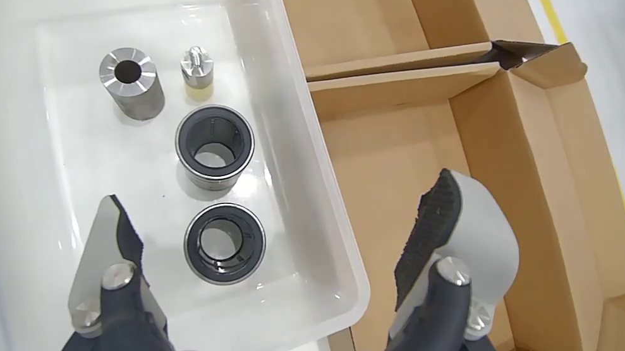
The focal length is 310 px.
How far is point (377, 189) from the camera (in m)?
0.302
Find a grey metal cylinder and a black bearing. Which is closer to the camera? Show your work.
Grey metal cylinder: at (127, 72), depth ≈ 21.7 cm
Black bearing: at (212, 271), depth ≈ 19.2 cm
Depths: 19.2 < 21.7
Closer to the camera: black bearing
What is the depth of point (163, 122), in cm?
26.3
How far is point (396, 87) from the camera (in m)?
0.265
